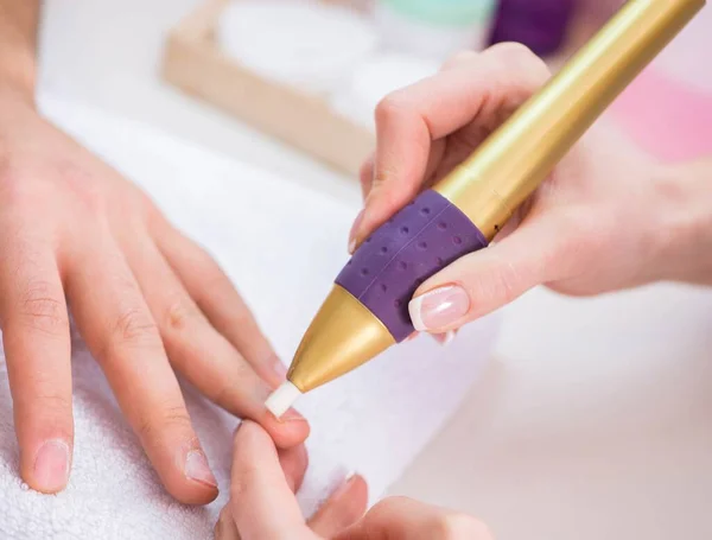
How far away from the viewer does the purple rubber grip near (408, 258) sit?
The range from the camera to the purple rubber grip near (408, 258) is 36.6cm.
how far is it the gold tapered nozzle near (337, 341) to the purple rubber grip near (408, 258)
The real-world distance between the gold tapered nozzle near (337, 341) and the purple rubber grip near (408, 258) is approximately 3.0cm.
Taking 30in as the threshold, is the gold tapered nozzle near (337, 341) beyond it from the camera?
nope
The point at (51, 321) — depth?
Relative to the camera, the point at (51, 321) sits at a depth of 39.4cm.
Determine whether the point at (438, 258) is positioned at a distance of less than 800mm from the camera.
yep
